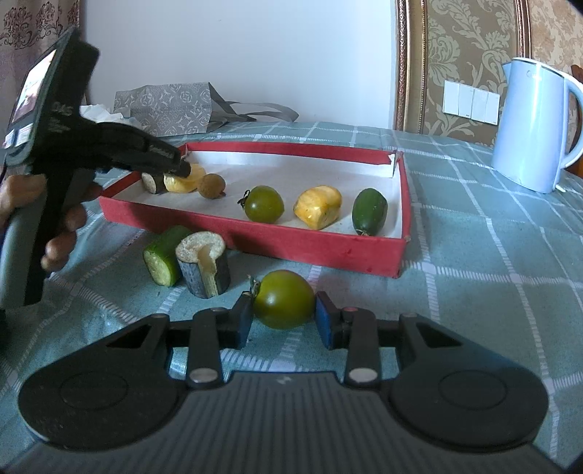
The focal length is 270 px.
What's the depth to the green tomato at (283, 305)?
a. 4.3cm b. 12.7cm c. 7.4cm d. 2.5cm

b. 12.7cm

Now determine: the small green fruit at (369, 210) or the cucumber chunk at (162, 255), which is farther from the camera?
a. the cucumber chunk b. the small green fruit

b. the small green fruit

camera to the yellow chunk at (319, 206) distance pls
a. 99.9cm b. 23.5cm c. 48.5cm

b. 23.5cm

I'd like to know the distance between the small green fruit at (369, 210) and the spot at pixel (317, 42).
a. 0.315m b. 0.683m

b. 0.683m

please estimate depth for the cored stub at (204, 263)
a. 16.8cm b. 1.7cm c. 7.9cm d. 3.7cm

a. 16.8cm

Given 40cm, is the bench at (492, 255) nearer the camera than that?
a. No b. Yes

b. Yes

